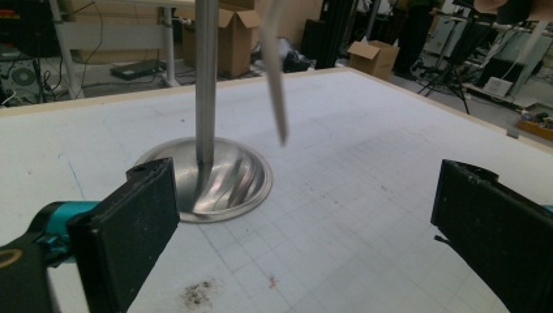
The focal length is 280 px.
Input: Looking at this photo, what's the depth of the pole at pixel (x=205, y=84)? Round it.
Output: Approximately 0.25 meters.
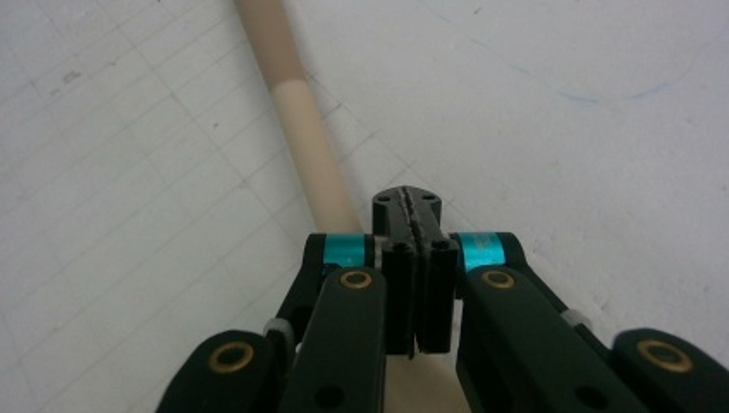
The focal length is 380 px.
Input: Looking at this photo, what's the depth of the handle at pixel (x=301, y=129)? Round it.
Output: Approximately 0.14 meters.
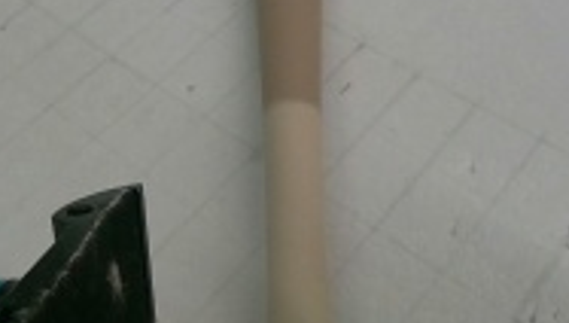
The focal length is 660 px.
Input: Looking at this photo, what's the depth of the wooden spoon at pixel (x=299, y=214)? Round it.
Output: Approximately 0.16 meters.
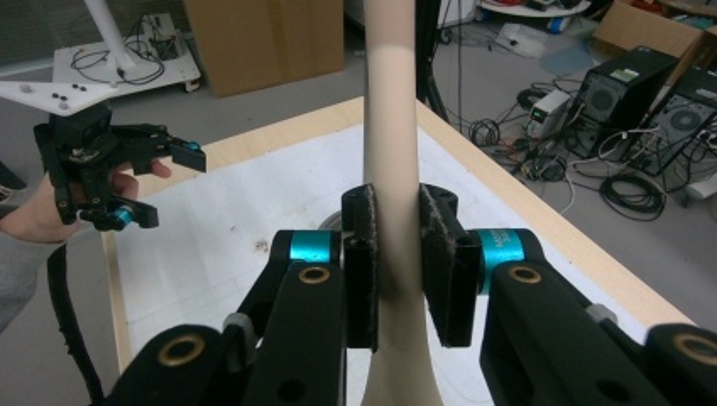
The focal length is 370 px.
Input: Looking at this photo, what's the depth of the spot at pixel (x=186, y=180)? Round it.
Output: Approximately 0.57 meters.
